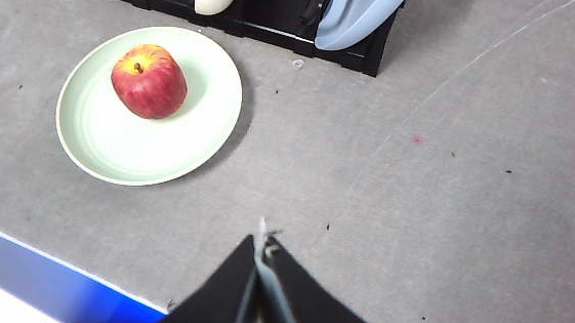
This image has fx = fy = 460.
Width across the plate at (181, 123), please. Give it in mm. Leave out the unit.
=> 200
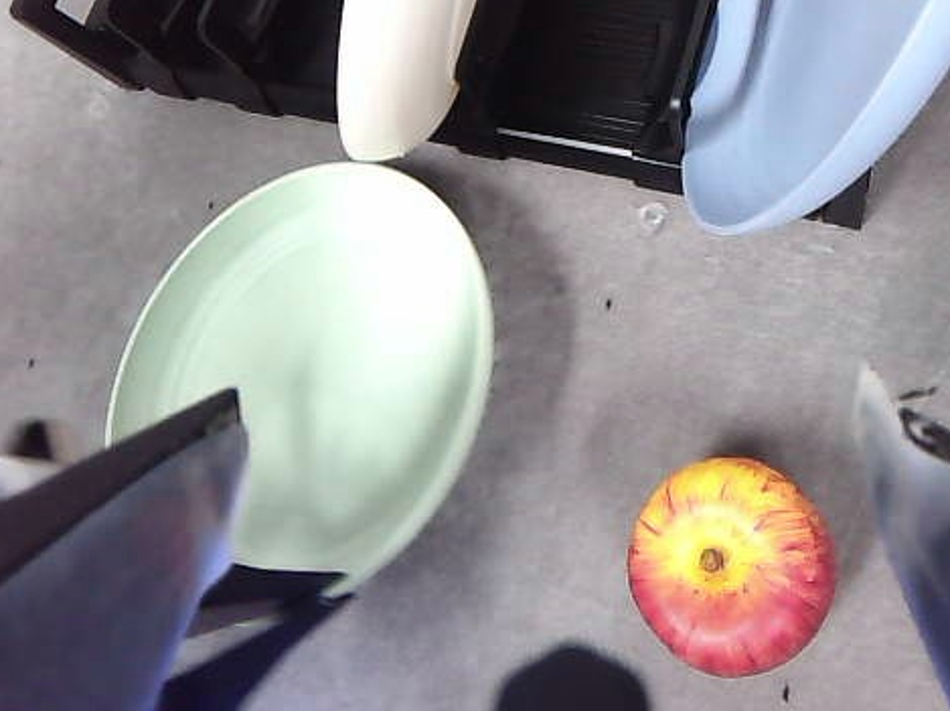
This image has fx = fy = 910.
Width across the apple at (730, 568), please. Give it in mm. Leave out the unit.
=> 66
